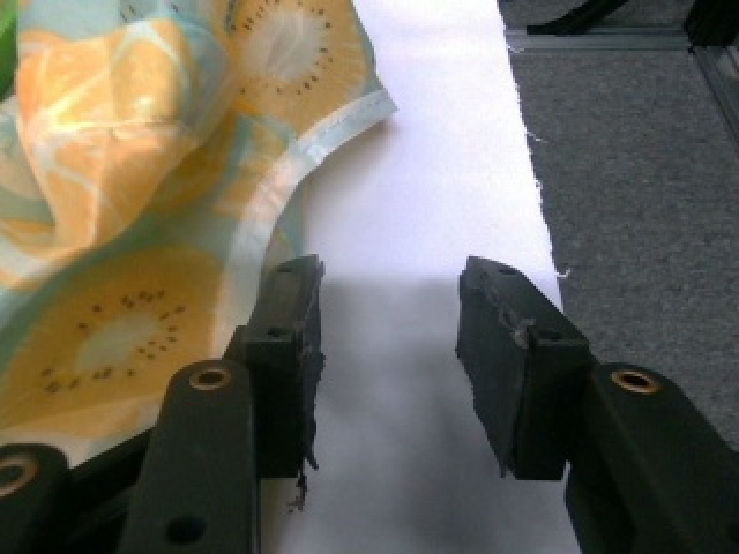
**what is distance of the point at x=370, y=287 to the camera**
Roughly 13.5 cm from the viewpoint.

**Using depth, how far is the point at x=264, y=340 from the point at x=178, y=42?**
About 4.4 cm.

**Under 7 cm from the camera, the point at x=345, y=24? Answer yes or no.**
No

